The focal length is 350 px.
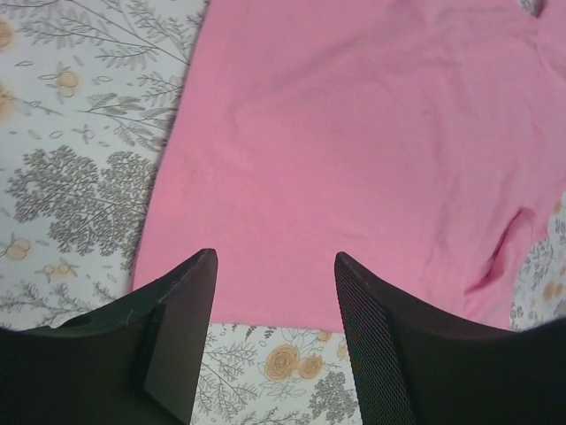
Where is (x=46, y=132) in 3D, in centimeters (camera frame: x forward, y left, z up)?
(22.6, 15.1, 5.5)

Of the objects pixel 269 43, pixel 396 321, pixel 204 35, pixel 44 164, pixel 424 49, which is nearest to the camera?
pixel 396 321

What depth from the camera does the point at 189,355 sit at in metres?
0.107

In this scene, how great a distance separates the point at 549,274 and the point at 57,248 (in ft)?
2.476

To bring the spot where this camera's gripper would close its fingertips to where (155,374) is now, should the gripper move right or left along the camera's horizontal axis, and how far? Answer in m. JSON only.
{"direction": "left", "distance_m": 0.026}

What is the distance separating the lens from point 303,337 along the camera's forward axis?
36.4 cm

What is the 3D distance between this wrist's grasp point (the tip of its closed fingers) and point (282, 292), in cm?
20.0

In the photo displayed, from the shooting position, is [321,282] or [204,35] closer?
[204,35]

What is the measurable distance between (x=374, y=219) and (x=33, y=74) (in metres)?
0.325

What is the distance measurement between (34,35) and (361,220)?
313 mm

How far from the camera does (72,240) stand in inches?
9.61

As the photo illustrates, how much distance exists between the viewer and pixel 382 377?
80 millimetres

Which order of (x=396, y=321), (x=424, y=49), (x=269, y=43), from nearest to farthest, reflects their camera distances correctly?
(x=396, y=321), (x=269, y=43), (x=424, y=49)

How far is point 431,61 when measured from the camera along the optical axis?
38.3cm

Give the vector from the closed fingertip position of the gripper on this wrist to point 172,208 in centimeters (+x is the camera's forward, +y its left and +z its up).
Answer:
(12.4, 8.1, 2.4)

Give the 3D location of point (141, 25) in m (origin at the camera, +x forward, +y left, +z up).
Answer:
(0.241, 0.095, 0.134)

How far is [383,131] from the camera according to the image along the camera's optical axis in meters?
0.367

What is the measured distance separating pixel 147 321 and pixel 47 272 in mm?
213

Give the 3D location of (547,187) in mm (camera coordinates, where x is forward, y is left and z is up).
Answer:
(559, -443, 46)

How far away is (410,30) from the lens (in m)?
0.361

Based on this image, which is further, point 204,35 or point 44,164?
point 204,35

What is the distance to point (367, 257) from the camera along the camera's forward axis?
1.273 feet

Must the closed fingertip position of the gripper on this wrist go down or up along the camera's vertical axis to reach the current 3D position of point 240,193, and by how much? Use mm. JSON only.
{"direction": "up", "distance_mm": 37}

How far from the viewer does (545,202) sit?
1.852 feet

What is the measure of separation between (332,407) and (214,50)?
396 millimetres

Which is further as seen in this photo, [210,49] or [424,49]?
[424,49]

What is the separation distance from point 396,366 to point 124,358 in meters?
0.053
